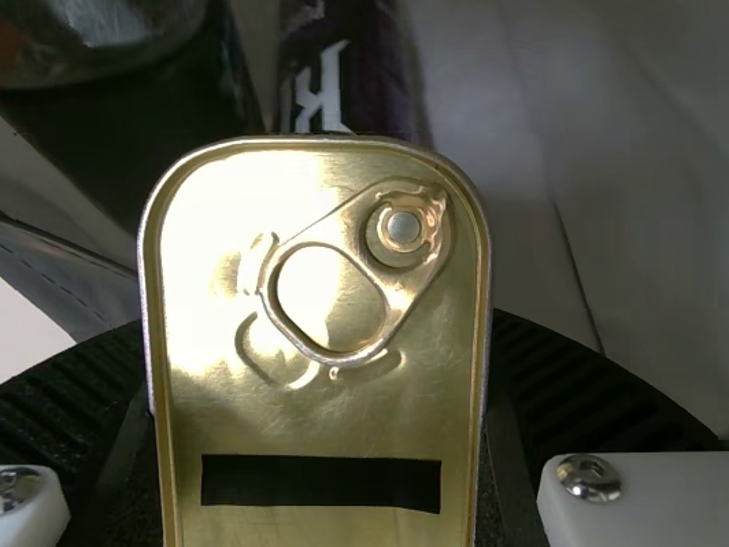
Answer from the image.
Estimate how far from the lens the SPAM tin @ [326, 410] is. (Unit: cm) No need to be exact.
9 centimeters
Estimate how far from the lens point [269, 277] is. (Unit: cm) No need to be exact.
8 centimeters
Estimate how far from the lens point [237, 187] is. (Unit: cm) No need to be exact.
8 centimeters
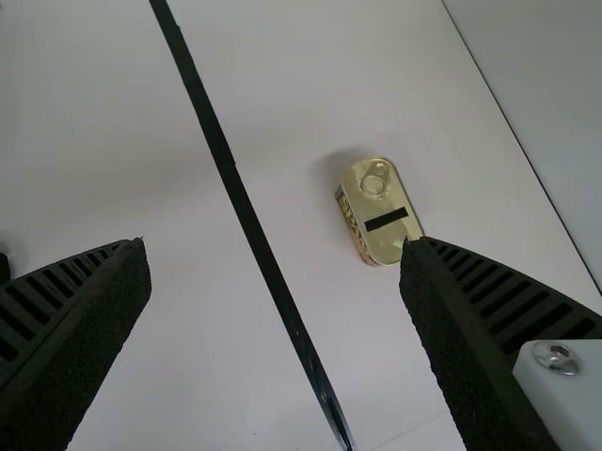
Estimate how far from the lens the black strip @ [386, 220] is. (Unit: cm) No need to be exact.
34 centimeters
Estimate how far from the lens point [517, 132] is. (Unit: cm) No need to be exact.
41 centimeters
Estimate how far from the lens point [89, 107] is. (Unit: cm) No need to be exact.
39 centimeters
